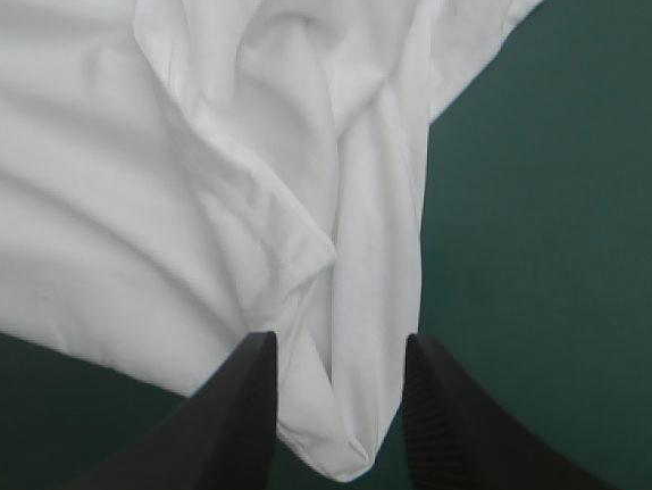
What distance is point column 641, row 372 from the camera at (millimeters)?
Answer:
276 mm
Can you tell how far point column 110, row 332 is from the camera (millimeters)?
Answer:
292 mm
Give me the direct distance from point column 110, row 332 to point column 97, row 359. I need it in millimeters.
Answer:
17 mm
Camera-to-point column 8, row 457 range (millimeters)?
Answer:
305 mm
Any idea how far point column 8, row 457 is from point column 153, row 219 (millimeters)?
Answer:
148 mm
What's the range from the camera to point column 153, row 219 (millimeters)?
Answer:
291 mm
